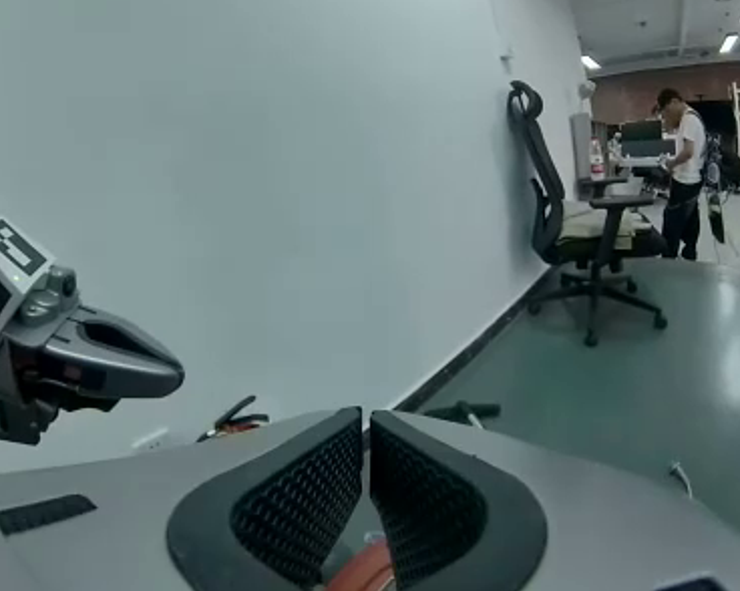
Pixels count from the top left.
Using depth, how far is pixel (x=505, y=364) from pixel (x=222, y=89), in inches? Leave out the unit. 53.6
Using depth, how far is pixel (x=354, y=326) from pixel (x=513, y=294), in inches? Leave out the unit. 39.4
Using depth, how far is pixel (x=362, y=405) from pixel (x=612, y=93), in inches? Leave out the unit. 286.1
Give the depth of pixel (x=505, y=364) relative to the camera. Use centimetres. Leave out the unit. 124.1
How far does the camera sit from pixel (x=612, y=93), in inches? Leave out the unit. 168.8
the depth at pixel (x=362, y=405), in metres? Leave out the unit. 0.953
